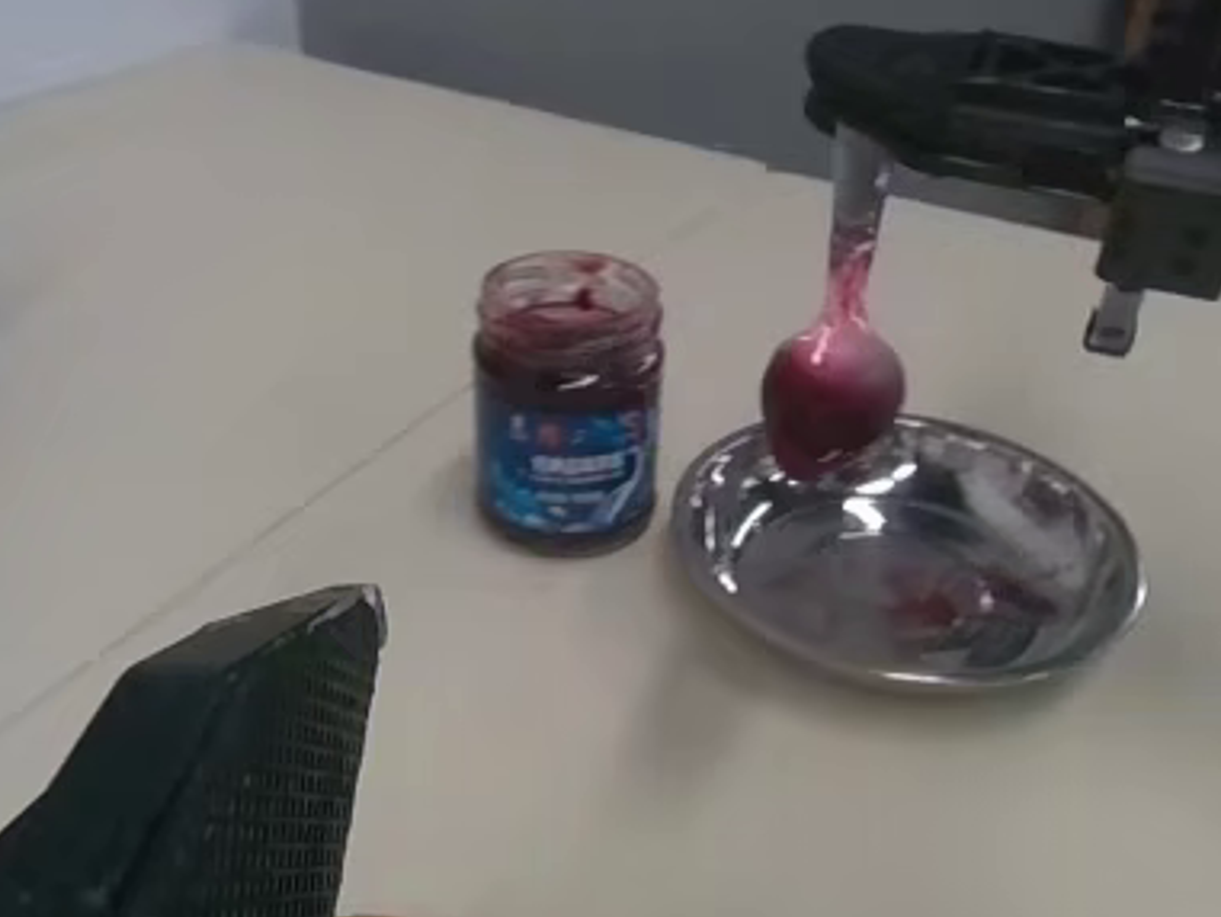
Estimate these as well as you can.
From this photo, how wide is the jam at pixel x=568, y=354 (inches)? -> Somewhere near 2.0 in.
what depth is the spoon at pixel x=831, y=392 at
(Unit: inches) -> I'd estimate 10.9 in.
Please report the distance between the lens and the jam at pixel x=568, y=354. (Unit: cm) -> Around 34.6 cm.
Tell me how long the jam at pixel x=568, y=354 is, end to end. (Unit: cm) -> close to 8.7 cm
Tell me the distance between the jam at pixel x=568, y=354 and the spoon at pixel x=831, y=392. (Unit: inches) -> Straight line: 3.8 in.
